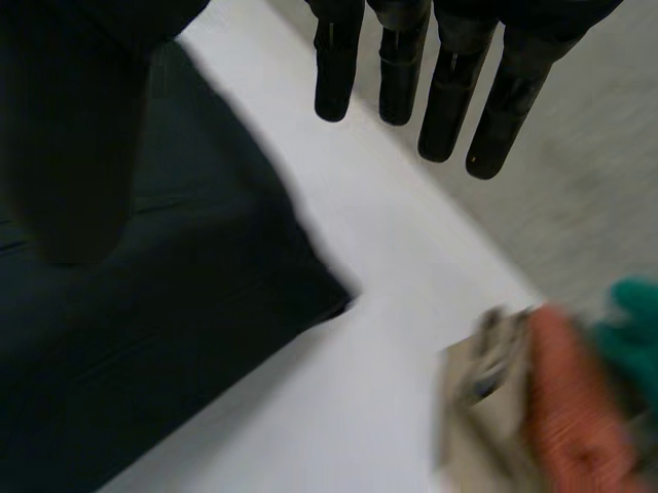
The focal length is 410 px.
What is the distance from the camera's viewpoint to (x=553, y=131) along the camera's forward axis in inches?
22.88

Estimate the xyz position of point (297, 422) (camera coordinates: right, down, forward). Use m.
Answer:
(-0.016, 0.102, 0.230)

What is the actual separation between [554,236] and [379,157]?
299 millimetres

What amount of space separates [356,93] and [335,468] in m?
0.62

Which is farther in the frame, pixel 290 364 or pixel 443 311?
pixel 443 311

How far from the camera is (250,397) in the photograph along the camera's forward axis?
22.2 centimetres

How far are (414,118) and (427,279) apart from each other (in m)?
0.35

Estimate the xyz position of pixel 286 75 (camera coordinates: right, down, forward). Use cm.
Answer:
(-5.3, -23.0, 55.2)

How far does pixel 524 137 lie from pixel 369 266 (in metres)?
0.38

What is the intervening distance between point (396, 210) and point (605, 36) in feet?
1.18

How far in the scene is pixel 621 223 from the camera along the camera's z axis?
571mm

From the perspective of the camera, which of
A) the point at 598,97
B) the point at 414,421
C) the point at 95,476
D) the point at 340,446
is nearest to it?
the point at 95,476

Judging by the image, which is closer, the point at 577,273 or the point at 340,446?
the point at 340,446

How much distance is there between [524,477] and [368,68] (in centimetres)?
62.0

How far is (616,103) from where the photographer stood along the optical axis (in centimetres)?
53.6

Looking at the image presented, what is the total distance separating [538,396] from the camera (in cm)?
28.7

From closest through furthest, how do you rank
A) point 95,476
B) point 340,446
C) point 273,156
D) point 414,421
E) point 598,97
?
point 95,476
point 340,446
point 414,421
point 273,156
point 598,97

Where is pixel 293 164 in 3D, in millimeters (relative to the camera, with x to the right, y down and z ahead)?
(-32, -79, 409)

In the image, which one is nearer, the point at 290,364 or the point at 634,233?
the point at 290,364

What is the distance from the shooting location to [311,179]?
1.353 ft

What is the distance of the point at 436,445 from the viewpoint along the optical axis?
28.7cm

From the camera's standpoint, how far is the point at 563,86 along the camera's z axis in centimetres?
56.0

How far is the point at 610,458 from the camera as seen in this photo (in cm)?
22.0
